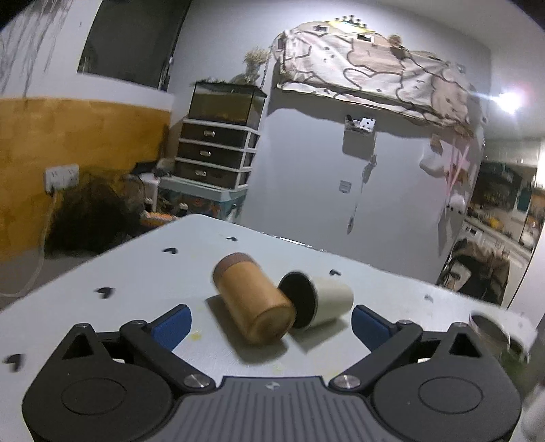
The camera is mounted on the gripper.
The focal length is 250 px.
What is the distance between the camera and the table located at (136, 272)? (Use "None" if it's out of view.)
About 38.0 centimeters.
In the actual world, the spot at pixel (125, 194) is how far from the spot at pixel (216, 294)?
That's roughly 90.0 centimeters.
